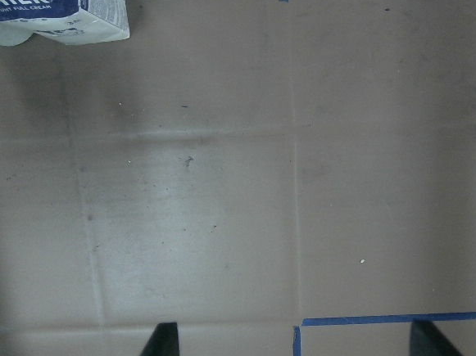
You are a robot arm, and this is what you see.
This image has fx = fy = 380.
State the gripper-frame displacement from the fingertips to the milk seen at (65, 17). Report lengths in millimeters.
left 177, then up 187, then forward 171
